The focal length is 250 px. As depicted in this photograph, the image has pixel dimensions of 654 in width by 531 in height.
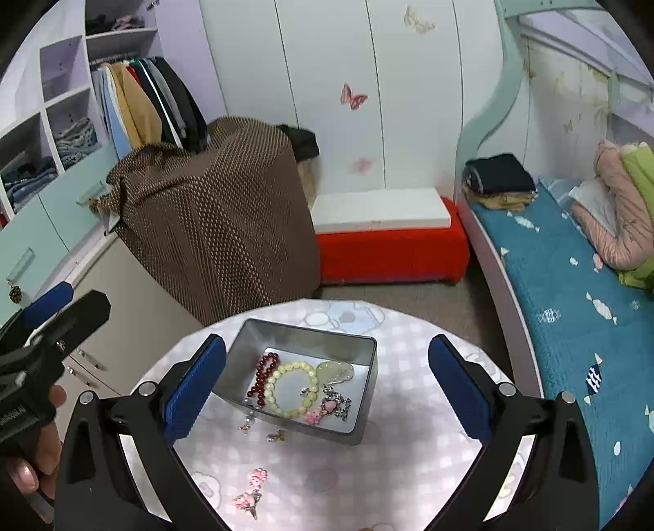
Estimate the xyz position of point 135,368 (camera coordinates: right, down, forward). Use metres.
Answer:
(-0.676, 0.361, 0.645)

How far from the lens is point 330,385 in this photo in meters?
0.254

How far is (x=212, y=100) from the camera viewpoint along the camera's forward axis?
0.941 m

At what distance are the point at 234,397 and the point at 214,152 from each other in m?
0.660

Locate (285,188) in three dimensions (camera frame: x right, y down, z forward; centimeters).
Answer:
(-13.9, -26.2, 81.6)

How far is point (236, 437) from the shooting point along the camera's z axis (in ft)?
0.725

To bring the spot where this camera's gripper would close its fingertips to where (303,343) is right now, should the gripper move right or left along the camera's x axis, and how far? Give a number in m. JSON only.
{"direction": "left", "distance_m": 0.026}

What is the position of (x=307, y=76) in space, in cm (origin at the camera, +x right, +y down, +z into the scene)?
(-8.5, -85.2, 89.7)

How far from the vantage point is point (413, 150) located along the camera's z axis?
3.546ft

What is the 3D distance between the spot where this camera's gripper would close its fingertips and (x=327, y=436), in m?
0.131

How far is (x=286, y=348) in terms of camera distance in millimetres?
289

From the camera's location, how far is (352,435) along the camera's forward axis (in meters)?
0.165

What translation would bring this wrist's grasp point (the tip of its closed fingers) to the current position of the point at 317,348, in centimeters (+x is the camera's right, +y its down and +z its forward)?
(-1.1, 5.3, 13.5)

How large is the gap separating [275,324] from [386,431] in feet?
0.524

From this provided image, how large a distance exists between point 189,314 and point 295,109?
1.052 meters

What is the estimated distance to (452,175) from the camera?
1119 millimetres

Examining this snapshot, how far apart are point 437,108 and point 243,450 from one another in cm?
130.3

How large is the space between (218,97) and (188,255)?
832 millimetres

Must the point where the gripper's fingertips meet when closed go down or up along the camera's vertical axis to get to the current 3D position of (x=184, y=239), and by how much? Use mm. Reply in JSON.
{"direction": "up", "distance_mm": 113}

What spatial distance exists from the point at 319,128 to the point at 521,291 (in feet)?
3.530

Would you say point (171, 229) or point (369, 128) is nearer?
point (171, 229)

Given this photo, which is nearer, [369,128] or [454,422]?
[454,422]

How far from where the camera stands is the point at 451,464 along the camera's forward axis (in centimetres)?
16.3

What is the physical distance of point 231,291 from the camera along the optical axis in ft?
2.209

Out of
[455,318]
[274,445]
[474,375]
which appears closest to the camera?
[474,375]

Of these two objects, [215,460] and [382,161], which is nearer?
[215,460]

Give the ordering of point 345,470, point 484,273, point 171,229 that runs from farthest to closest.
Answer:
point 484,273, point 171,229, point 345,470
